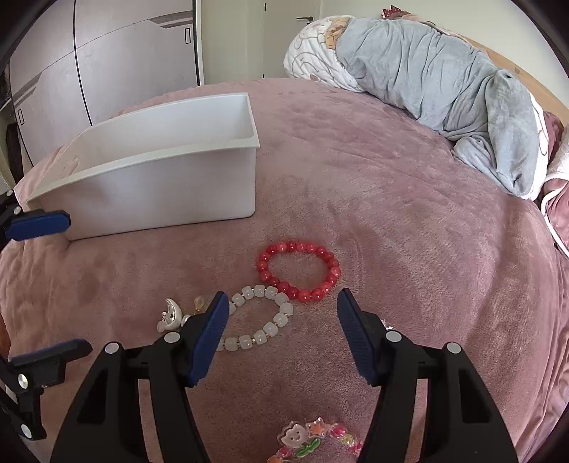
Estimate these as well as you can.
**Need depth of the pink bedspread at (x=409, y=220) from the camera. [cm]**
22.8 cm.

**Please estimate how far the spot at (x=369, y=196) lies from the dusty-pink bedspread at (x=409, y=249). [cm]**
9.3 cm.

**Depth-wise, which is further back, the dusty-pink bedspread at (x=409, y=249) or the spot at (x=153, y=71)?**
The spot at (x=153, y=71).

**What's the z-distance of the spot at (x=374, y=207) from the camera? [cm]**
24.5 cm.

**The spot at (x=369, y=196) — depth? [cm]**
26.1 cm.

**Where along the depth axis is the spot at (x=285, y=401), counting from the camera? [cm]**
11.0 cm.

